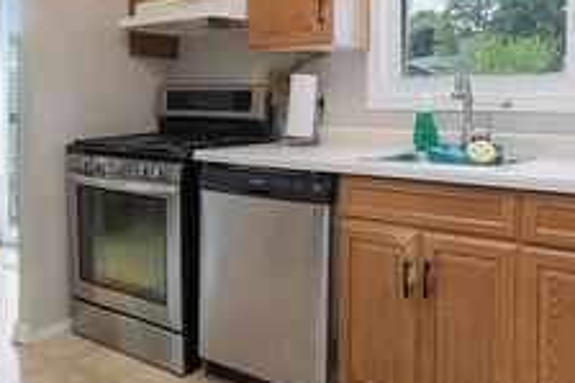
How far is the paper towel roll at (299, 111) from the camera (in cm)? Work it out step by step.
Edges: (307, 73), (299, 140)
True span ≈ 30.9 cm
Span in the image = √((307 − 299)² + (140 − 73)²) = 67 px
Focal length ≈ 590 px
Distance from the camera = focal length × true span / span in the image = 590 × 30.9 / 67 = 272.1 cm
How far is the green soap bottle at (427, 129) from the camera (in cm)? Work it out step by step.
Edges: (423, 99), (427, 151)
True span ≈ 21.3 cm
Span in the image = √((427 − 423)² + (151 − 99)²) = 52 px
Distance from the camera = focal length × true span / span in the image = 590 × 21.3 / 52 = 241.7 cm
